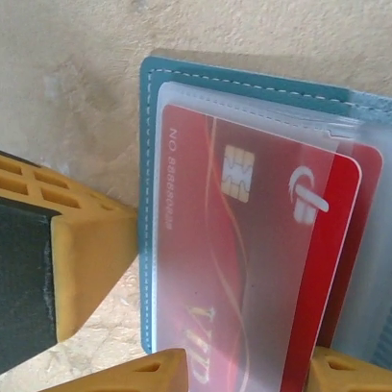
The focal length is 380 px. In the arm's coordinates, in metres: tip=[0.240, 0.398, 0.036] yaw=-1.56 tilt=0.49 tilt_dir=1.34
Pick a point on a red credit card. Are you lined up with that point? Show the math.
Red credit card: pixel (226, 260)
Where the gripper would land: (246, 362)
Gap right in the image ≈ -0.007 m
Gap up in the image ≈ 0.026 m
Image right, in the arm's axes = (cos(yaw), sin(yaw)) = (cos(-1.56), sin(-1.56)) = (0.011, -1.000)
Image up, in the arm's axes = (-sin(yaw), cos(yaw)) = (1.000, 0.011)
Move = gap right × image right + gap up × image up = -0.007 × (0.011, -1.000) + 0.026 × (1.000, 0.011) = (0.026, 0.007) m
New position = tip + move = (0.240, 0.398) + (0.026, 0.007) = (0.266, 0.405) m
Length of the move = √(0.026² + 0.007²) = 0.027 m
Lined up (within 0.02 m)? 0.027 ≥ 0.02, so no
